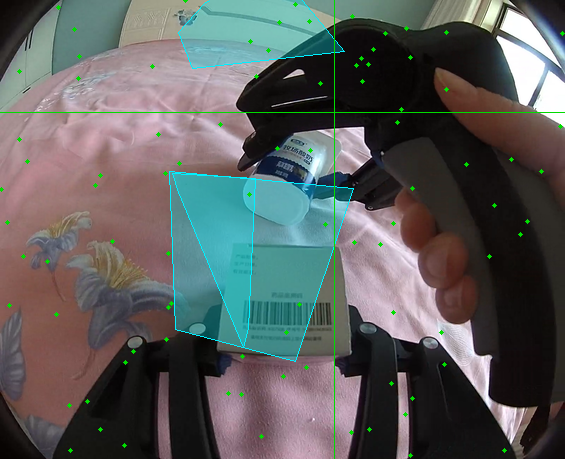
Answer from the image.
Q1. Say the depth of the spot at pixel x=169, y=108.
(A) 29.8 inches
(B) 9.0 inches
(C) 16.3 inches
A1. (B) 9.0 inches

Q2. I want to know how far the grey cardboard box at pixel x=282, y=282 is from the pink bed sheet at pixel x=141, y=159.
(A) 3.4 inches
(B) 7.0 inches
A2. (B) 7.0 inches

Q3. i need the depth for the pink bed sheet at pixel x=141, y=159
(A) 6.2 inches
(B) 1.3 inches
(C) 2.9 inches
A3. (A) 6.2 inches

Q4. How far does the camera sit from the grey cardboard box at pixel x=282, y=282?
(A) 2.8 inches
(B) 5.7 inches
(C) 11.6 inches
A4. (A) 2.8 inches

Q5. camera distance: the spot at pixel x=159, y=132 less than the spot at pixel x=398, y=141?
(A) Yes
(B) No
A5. (B) No

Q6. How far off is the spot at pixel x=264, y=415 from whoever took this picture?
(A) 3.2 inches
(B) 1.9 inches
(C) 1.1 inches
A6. (A) 3.2 inches

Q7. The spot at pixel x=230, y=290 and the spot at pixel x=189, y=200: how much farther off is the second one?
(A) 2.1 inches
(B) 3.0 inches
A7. (B) 3.0 inches

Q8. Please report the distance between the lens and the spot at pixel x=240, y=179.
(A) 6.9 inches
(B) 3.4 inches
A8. (A) 6.9 inches

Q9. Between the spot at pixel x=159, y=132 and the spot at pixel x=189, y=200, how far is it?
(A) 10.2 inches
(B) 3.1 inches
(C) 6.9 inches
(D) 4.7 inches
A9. (D) 4.7 inches

